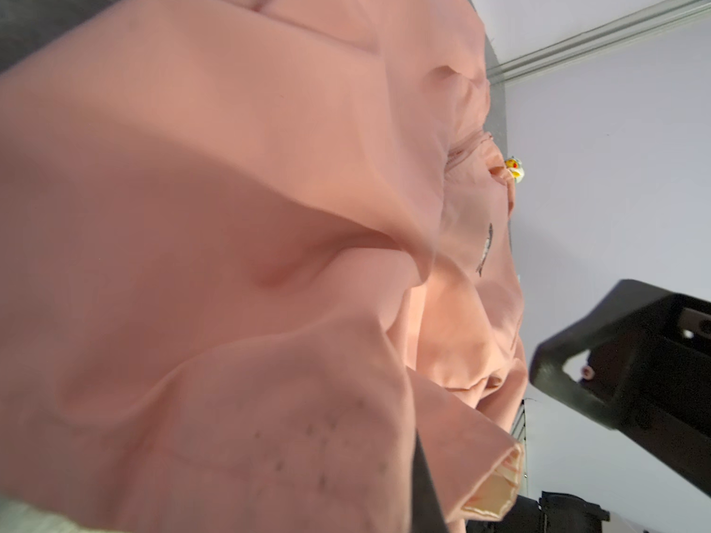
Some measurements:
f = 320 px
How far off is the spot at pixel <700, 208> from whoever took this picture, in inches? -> 21.0 in
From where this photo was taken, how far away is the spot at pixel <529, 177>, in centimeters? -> 69.7 cm
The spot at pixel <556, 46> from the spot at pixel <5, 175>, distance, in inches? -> 34.4 in
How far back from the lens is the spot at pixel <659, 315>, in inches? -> 5.1 in
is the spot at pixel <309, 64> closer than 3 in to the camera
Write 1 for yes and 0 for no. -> 0
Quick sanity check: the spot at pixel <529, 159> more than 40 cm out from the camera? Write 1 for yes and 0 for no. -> 1
